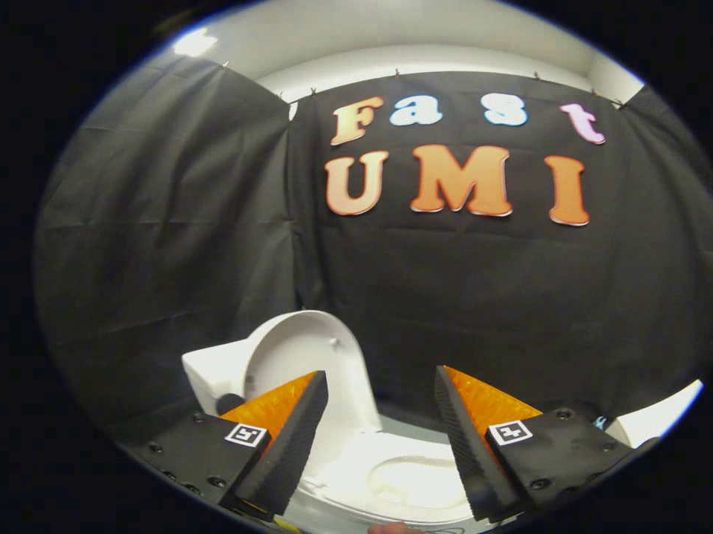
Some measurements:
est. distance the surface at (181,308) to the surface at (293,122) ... 1545mm.
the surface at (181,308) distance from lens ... 825mm.
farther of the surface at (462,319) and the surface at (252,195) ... The surface at (252,195).
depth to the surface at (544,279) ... 741mm.
